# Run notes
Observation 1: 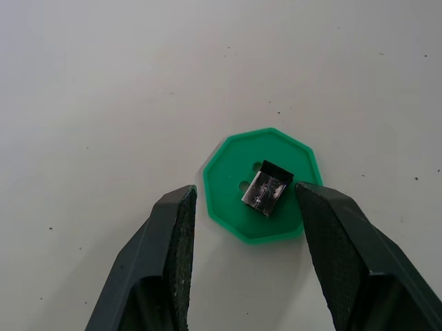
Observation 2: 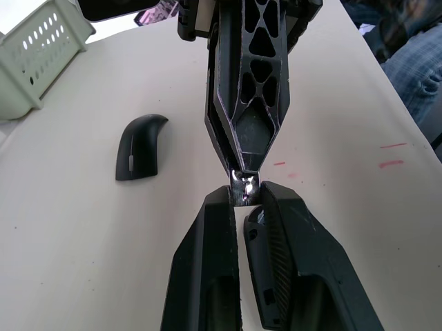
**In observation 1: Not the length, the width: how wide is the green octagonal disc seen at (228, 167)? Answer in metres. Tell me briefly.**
The true width of the green octagonal disc seen at (228, 167) is 0.046 m.

